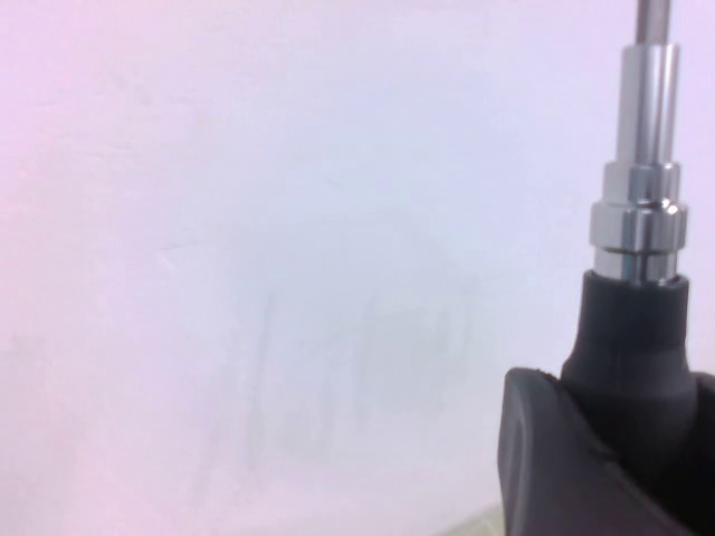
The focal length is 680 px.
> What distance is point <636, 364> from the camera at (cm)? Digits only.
9.7
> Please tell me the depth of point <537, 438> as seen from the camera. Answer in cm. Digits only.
8.5
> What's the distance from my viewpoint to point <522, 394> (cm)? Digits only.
10.0
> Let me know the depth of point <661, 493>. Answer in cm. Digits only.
10.2
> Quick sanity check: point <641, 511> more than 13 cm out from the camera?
nope
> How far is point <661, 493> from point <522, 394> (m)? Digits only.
0.026
